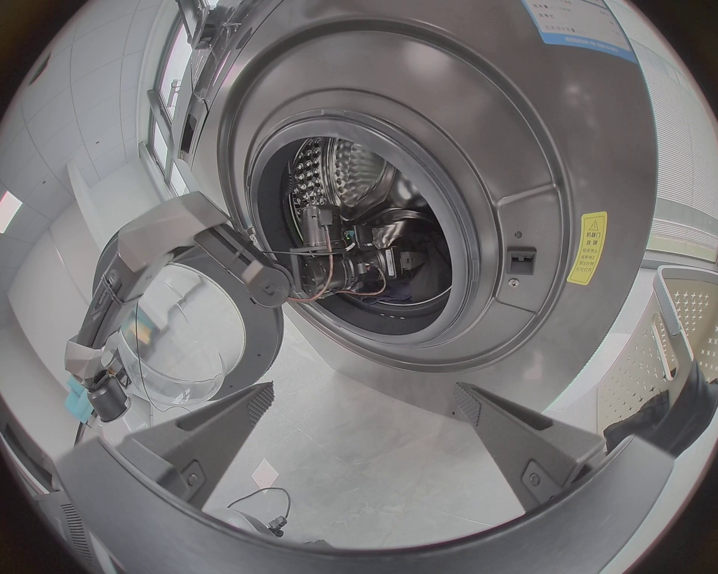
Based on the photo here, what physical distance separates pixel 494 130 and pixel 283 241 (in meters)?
0.326

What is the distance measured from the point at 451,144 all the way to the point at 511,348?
199 millimetres

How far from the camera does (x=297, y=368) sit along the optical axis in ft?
2.403

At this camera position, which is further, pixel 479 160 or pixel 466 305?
pixel 466 305

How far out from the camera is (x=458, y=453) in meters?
0.332

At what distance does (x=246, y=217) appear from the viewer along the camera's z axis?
11.57 inches

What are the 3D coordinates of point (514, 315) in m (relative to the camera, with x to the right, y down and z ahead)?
(0.140, 0.026, 0.147)

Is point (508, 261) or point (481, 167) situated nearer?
point (481, 167)

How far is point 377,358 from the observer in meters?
0.363

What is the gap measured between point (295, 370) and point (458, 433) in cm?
61.5

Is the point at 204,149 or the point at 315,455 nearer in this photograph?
the point at 204,149

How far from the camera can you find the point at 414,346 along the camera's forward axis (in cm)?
26.8

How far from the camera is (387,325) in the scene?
32.0 centimetres

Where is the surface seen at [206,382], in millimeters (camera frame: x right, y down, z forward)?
(-371, 233, 360)

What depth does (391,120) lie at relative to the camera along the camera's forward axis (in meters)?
0.105

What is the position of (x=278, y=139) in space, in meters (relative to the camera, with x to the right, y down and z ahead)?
(-0.078, -0.142, 0.151)

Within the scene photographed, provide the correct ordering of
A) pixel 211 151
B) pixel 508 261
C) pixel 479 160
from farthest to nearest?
pixel 211 151
pixel 508 261
pixel 479 160

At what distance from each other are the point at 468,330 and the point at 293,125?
0.873ft

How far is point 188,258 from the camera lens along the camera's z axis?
0.882ft

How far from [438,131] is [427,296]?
0.259m

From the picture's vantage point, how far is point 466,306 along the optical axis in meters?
0.173

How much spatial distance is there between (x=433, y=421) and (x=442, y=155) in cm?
55.0

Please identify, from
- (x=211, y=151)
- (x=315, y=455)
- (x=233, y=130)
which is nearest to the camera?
(x=233, y=130)
